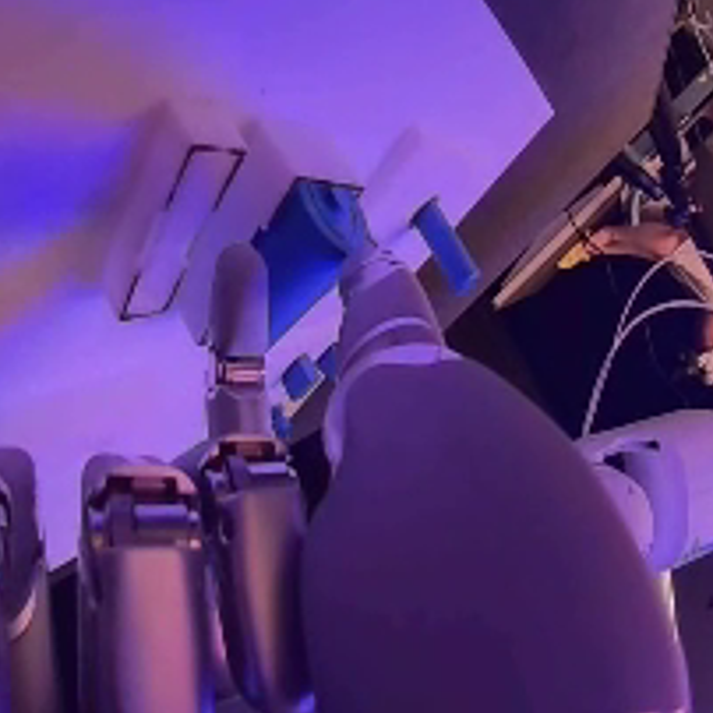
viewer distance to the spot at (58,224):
4.1 inches.
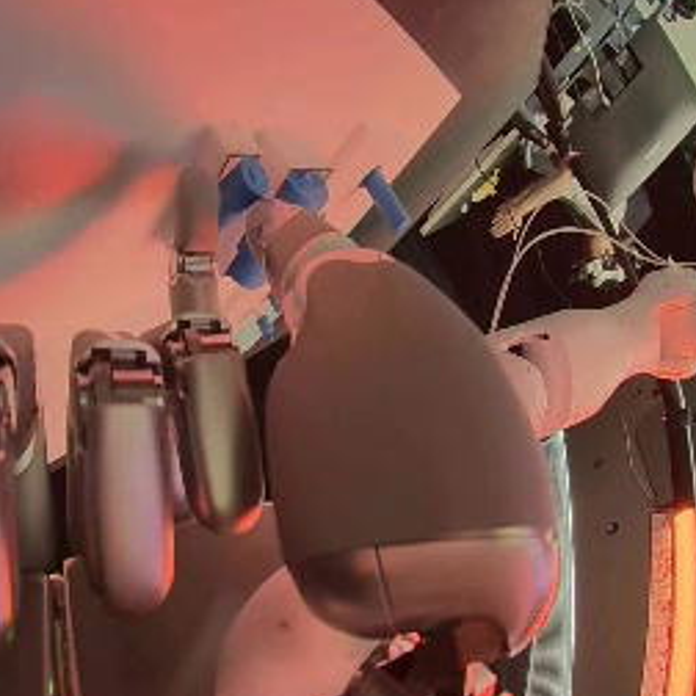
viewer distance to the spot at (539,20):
12.5 inches.
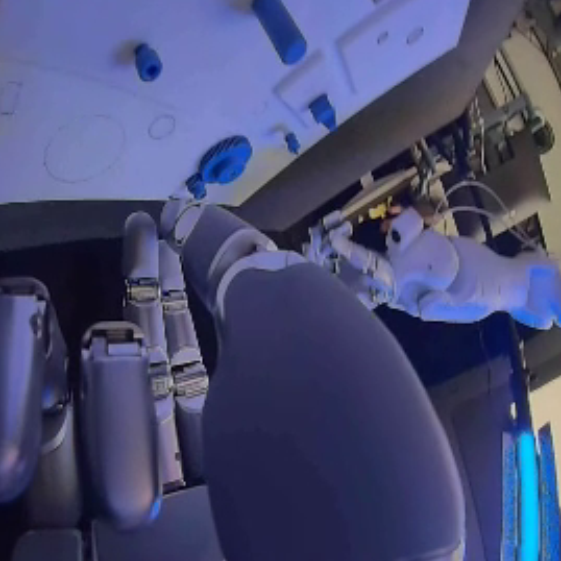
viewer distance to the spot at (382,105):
15.6 inches.
